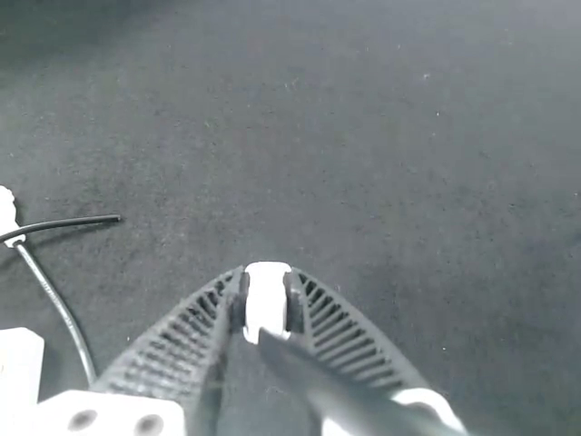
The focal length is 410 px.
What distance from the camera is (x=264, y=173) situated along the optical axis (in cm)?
24.4

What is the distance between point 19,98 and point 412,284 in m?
0.278

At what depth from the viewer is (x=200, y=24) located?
12.07 inches

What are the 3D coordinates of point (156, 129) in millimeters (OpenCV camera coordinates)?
(-82, -52, 262)

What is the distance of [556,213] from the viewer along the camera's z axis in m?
0.224

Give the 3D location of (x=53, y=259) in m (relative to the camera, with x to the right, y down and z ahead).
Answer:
(-0.125, 0.026, 0.224)

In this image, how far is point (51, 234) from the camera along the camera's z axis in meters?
0.231

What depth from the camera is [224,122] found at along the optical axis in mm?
263

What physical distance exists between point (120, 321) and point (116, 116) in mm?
134

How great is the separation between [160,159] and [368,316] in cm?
15.2

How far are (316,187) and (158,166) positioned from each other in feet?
0.315

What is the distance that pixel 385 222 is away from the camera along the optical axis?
225 mm

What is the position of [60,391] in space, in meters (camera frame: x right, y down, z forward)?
(-0.105, 0.084, 0.193)

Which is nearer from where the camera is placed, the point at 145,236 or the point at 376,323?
the point at 376,323

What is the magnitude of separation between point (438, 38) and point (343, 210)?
0.506 ft

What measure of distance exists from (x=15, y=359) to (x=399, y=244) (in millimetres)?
190

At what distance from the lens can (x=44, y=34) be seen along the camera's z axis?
30.9 cm

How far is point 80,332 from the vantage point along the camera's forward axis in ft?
0.671

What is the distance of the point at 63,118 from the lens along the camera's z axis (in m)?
0.269

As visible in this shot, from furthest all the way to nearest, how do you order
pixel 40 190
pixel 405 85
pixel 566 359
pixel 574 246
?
pixel 405 85 > pixel 40 190 > pixel 574 246 > pixel 566 359

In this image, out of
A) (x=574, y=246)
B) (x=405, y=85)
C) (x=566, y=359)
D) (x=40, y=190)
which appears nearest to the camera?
(x=566, y=359)

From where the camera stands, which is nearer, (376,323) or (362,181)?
(376,323)

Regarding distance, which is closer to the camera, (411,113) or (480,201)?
(480,201)
